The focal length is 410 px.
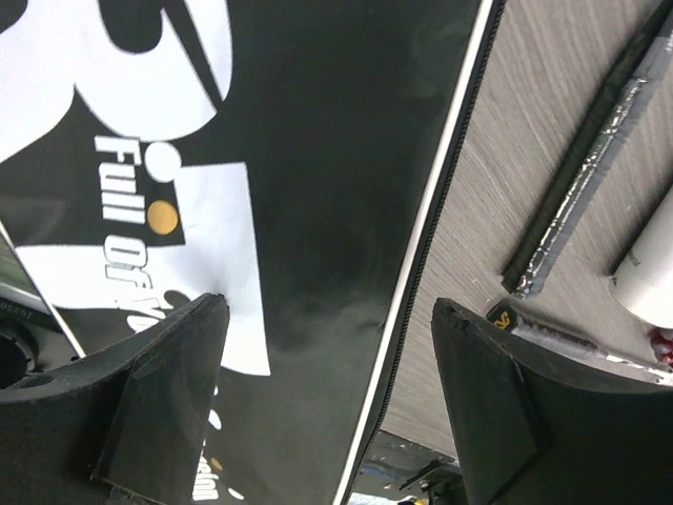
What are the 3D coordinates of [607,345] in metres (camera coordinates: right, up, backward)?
(0.311, -0.105, -0.472)

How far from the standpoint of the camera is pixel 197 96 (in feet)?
0.475

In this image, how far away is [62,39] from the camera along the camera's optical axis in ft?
0.451

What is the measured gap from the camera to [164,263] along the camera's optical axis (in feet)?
0.576

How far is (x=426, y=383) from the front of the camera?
402 mm

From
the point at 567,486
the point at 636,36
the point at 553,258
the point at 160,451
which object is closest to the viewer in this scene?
the point at 567,486

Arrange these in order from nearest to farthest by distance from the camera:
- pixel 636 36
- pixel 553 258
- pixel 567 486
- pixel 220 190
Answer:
1. pixel 567 486
2. pixel 220 190
3. pixel 636 36
4. pixel 553 258

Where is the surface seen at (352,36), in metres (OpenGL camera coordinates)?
(0.005, 0.067, -0.126)

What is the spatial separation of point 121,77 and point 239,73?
1.70 inches

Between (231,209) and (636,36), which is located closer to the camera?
(231,209)

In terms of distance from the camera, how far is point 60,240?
0.176 m

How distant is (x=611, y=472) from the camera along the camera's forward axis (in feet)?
0.201

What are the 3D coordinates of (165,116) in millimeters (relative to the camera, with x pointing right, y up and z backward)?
(-63, 50, -149)

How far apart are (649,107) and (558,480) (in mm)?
283

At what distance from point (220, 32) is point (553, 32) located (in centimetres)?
17.5

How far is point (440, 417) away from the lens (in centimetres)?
45.9

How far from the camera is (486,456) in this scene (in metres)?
0.105

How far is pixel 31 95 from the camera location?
0.147 m

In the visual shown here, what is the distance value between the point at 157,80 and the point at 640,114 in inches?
10.11

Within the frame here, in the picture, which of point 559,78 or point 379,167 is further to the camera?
point 559,78

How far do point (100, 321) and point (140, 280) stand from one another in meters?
0.033

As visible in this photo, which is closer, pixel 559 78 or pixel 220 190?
pixel 220 190
